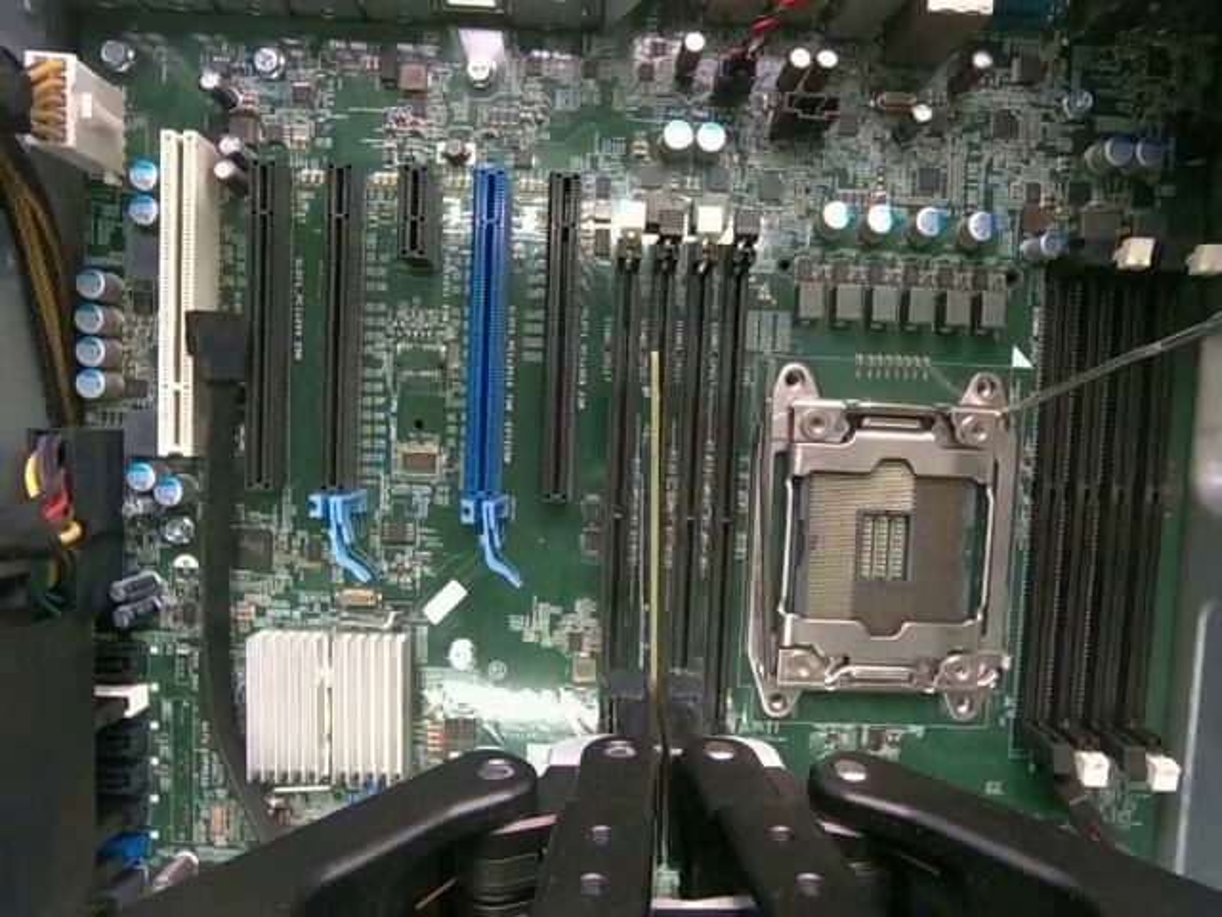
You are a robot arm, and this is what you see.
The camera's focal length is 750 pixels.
- If the heatsink located at (329, 698) tows the CPU socket located at (884, 501) behind it, which way is the pair heading in the image, left or right?
= left
- From the middle of the image, which direction, left or right, should a sideways sweep go so that it meets the CPU socket located at (884, 501) on its way to the border?
= right
- If the robot must leave behind whichever item appears nearer the top of the photo, which of the CPU socket located at (884, 501) or the heatsink located at (329, 698) does it take?
= the heatsink
